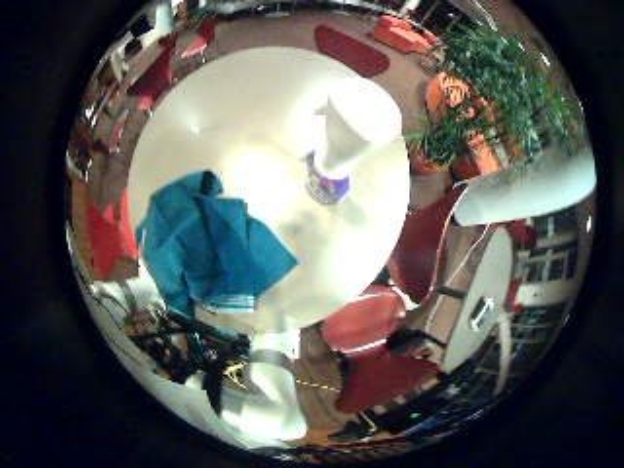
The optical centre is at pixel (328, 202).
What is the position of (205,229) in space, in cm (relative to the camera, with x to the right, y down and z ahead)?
(-24.8, 6.6, 22.3)

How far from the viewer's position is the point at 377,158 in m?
0.39

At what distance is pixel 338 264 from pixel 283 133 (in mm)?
342

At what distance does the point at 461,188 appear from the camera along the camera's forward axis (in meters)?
0.52

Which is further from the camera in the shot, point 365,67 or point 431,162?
point 431,162

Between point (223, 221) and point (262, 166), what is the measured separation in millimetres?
149

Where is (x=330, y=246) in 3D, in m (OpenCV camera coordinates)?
(-0.007, 0.113, 0.312)

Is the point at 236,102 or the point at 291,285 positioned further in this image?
the point at 236,102

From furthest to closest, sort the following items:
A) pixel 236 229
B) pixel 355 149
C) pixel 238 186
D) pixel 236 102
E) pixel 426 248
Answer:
pixel 426 248 → pixel 236 102 → pixel 238 186 → pixel 236 229 → pixel 355 149

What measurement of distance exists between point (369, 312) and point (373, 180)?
69.2 centimetres

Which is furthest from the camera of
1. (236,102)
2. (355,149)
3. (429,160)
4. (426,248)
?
(429,160)

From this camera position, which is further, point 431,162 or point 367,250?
point 431,162

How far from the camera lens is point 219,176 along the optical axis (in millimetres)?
292

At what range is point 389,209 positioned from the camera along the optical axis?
14.26 inches

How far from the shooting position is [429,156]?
1.08m

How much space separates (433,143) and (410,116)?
3.593ft

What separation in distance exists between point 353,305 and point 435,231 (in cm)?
52.2

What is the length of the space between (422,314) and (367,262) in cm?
181.7

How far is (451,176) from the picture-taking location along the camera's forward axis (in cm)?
167.0

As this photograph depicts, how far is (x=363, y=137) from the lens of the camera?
0.304 ft

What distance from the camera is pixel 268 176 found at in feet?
1.04

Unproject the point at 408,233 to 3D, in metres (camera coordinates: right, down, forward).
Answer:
(0.325, 0.166, 0.587)

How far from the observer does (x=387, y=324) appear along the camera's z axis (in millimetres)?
597
